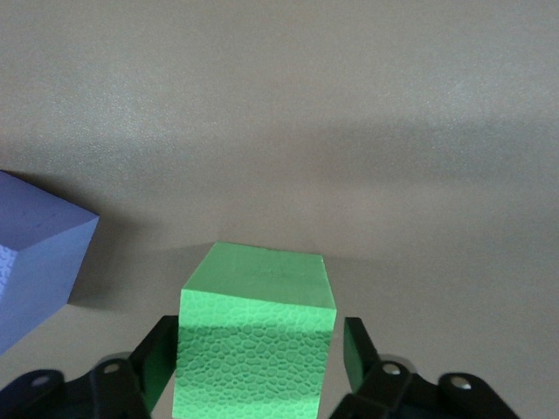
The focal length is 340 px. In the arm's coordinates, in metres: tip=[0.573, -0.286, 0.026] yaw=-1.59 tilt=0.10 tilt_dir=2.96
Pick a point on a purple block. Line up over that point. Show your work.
Purple block: pixel (45, 231)
Where the gripper would land: (261, 341)
Error right in the image ≈ -0.093 m
Error up in the image ≈ 0.058 m
Image right, in the arm's axes = (cos(yaw), sin(yaw)) = (cos(-1.59), sin(-1.59)) = (-0.019, -1.000)
Image up, in the arm's axes = (-sin(yaw), cos(yaw)) = (1.000, -0.019)
Move = error right · image right + error up · image up = -0.093 · (-0.019, -1.000) + 0.058 · (1.000, -0.019) = (0.060, 0.092) m
Goal = tip + move = (0.573, -0.286) + (0.060, 0.092) = (0.633, -0.194) m
Distance to move = √(0.060² + 0.092²) = 0.110 m
Lined up before the move (within 0.02 m)? 0.110 ≥ 0.02, so no
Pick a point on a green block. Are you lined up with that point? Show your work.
Green block: pixel (257, 316)
Where the gripper would land: (261, 341)
Error right in the image ≈ 0.002 m
Error up in the image ≈ 0.029 m
Image right, in the arm's axes = (cos(yaw), sin(yaw)) = (cos(-1.59), sin(-1.59)) = (-0.019, -1.000)
Image up, in the arm's axes = (-sin(yaw), cos(yaw)) = (1.000, -0.019)
Move = error right · image right + error up · image up = 0.002 · (-0.019, -1.000) + 0.029 · (1.000, -0.019) = (0.029, -0.003) m
Goal = tip + move = (0.573, -0.286) + (0.029, -0.003) = (0.602, -0.289) m
Distance to move = √(0.029² + (-0.003)²) = 0.029 m
Lined up (within 0.02 m)? 0.029 ≥ 0.02, so no
